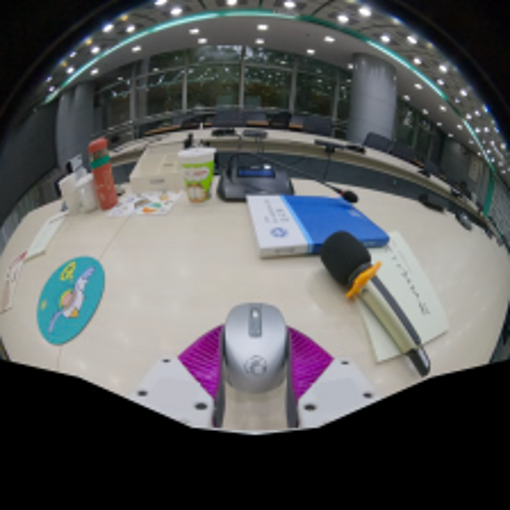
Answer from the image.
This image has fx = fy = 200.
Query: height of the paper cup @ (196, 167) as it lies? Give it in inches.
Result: 5.3
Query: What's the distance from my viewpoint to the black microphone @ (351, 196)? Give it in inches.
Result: 18.0
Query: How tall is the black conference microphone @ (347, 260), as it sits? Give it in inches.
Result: 3.0
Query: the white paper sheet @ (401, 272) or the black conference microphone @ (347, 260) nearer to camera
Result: black conference microphone
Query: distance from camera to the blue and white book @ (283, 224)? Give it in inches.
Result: 15.1
